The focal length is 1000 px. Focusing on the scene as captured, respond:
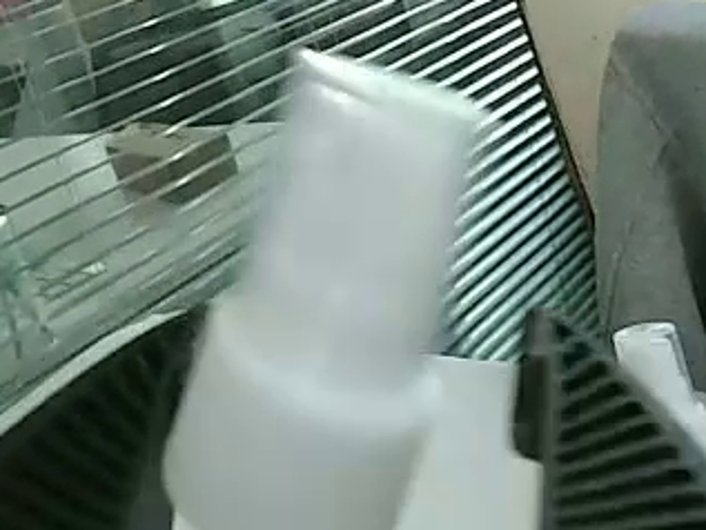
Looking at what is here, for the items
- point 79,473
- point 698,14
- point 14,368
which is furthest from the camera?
point 14,368

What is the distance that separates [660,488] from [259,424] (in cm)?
4.2

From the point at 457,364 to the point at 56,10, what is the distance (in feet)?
1.324

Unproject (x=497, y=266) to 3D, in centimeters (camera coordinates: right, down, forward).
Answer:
(17.3, 0.1, 120.9)

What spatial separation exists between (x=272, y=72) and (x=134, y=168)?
180mm

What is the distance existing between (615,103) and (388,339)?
0.443 meters

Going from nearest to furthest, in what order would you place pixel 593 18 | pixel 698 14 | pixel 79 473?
1. pixel 79 473
2. pixel 698 14
3. pixel 593 18

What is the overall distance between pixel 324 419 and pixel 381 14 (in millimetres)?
962

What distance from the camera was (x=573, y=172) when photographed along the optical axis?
1.227 metres

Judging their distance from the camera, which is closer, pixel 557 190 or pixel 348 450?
pixel 348 450

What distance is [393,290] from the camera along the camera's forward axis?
11.4 cm

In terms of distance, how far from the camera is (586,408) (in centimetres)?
10.9

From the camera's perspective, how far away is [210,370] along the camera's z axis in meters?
0.116

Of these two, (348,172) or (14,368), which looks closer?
(348,172)

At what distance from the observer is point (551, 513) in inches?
3.72

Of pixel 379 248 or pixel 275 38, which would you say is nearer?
pixel 379 248

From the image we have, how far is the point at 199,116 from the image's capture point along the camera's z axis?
864mm

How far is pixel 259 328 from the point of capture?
0.377 ft

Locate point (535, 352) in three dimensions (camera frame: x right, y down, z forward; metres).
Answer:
(0.021, 0.010, 0.118)

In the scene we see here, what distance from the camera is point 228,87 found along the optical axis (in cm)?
88.0

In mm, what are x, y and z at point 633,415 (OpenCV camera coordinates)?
(29, 15, 107)

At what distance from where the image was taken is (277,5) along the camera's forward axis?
3.031ft

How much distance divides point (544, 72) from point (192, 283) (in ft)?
1.732
